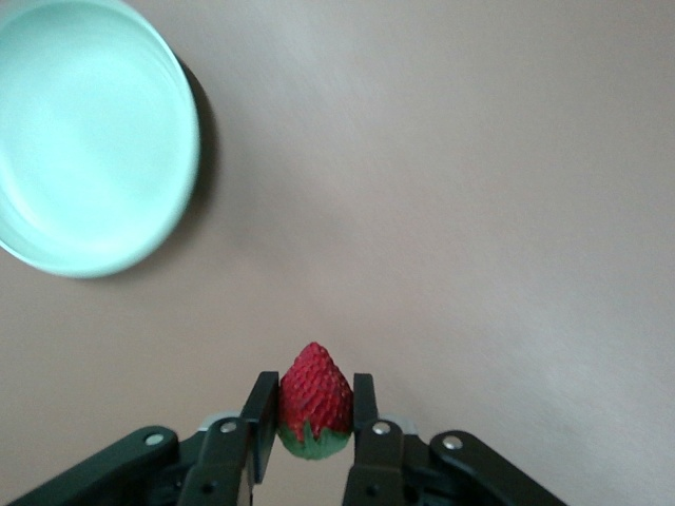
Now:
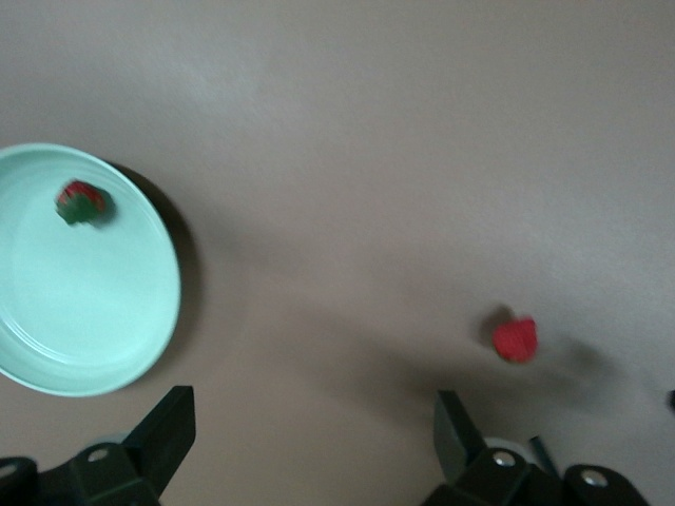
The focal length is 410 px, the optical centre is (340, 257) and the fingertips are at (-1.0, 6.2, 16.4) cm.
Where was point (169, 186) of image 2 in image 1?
[219, 103]
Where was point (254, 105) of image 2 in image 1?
[341, 70]
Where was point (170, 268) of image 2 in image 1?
[179, 183]
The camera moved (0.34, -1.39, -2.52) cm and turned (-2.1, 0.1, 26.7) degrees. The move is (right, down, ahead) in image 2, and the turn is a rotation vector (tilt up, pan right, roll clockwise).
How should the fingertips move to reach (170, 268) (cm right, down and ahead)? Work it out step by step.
In image 1: (179, 183)
Lens distortion: small
With the camera's turn undone = (179, 183) rotated by (2.1, -0.1, -26.7) degrees = (158, 249)
Shift in y = 249 − 268 = -19 px
Pixels from centre = 249 − 257 = -8 px
Depth = (focal length × move down − pixels from centre × move ahead) / shift = (410 × (-1.39) − (-8) × (-2.52)) / (-19) = (-569.9 − 20.16) / (-19) = -590.06 / (-19) = 31.1 cm
Right of the camera = (x − centre x) × depth / focal length = (170 − 340) × 31.1 / 410 = -12.9 cm
Down from the camera = (y − centre y) × depth / focal length = (268 − 257) × 31.1 / 410 = 0.8 cm
Offset = (right, down, depth) − fingertips = (-12.9, 0.8, 31.1) − (-1.0, 6.2, 16.4) = (-11.9, -5.4, 14.7) cm
Between the fingers? no
